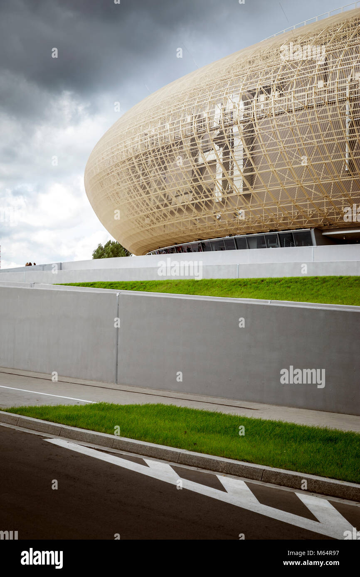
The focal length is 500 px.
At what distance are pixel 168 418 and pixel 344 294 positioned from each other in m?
12.1

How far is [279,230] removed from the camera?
34.2m

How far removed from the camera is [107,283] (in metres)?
26.9

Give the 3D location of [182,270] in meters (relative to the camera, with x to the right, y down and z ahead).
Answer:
(0.15, -0.95, 26.62)

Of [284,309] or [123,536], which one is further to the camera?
[284,309]

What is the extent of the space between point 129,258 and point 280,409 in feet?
77.2

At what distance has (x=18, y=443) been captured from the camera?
6715 mm

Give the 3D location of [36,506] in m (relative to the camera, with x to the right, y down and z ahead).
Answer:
(-1.28, 1.95, 4.42)

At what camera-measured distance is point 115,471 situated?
5668 millimetres

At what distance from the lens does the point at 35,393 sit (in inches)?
402

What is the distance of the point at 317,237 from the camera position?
107 feet

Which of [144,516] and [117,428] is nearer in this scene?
[144,516]

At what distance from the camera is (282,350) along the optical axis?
10.0 metres

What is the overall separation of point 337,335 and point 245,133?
79.1ft

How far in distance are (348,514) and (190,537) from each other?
68.0 inches

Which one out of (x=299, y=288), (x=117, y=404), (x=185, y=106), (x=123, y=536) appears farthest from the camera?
(x=185, y=106)

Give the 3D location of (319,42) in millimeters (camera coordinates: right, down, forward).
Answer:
(8184, -14521, 29141)

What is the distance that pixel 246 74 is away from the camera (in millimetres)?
31766

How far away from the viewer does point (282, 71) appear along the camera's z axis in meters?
29.8

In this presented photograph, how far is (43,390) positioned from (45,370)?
262cm

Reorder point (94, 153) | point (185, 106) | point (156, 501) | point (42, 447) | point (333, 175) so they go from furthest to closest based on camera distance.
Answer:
point (94, 153) → point (185, 106) → point (333, 175) → point (42, 447) → point (156, 501)

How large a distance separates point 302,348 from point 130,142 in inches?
1275

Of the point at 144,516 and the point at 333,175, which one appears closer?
the point at 144,516
